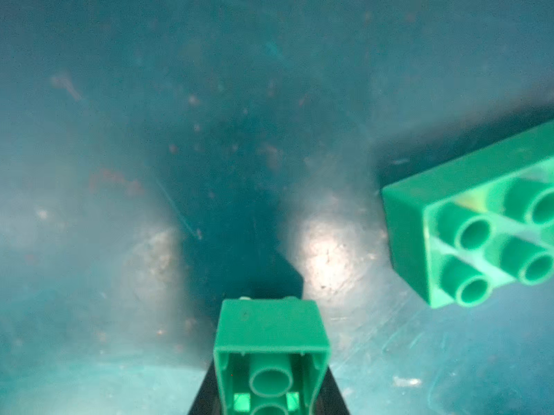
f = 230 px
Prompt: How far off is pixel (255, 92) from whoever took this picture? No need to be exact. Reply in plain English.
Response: From where the picture was taken, pixel (255, 92) is about 6 centimetres away.

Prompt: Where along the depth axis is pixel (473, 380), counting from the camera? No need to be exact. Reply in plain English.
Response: The distance between the lens and pixel (473, 380) is 12 centimetres.

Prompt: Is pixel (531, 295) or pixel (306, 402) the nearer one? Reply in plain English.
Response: Checking pixel (531, 295) against pixel (306, 402), the one with less depth is pixel (306, 402).

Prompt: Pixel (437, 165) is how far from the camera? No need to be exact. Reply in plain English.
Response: Pixel (437, 165) sits 8 centimetres from the camera.

